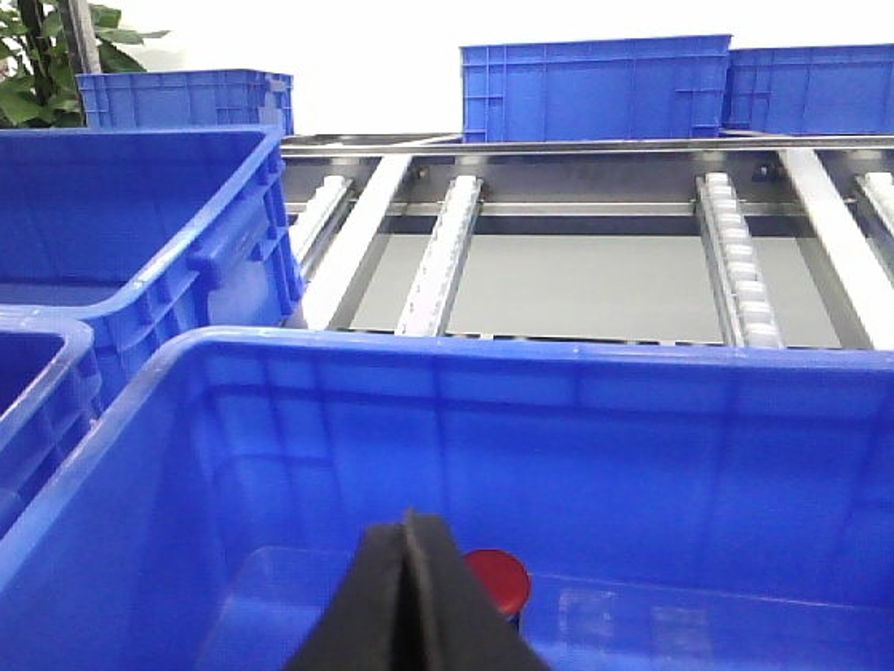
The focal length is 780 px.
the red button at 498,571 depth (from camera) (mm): 380
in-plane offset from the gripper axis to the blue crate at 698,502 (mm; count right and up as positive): (+155, -139)
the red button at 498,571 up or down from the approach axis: down
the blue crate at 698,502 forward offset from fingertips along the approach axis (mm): 262
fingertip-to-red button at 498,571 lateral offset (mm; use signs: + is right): +48
